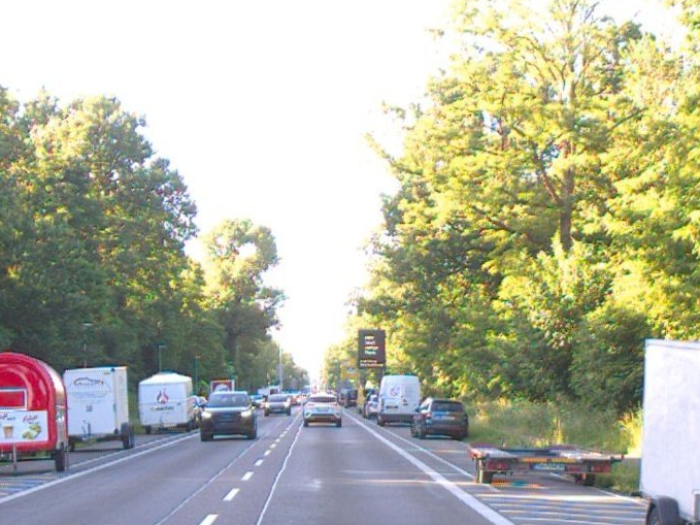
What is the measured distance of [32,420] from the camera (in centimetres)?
3506

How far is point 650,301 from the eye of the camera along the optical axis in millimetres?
52817

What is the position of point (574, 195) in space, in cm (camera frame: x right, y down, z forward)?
(1063, -301, 7908)

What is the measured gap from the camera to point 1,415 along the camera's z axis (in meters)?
35.0

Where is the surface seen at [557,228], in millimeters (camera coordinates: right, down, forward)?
(9812, -1529, 79140)

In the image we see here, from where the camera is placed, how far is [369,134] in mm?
70585

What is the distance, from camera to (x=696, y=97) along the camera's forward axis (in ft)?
144

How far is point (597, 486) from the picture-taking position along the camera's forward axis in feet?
94.9

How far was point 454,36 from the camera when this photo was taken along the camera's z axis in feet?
231

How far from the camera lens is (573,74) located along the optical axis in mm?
75015

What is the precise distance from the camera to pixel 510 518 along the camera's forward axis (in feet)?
69.9
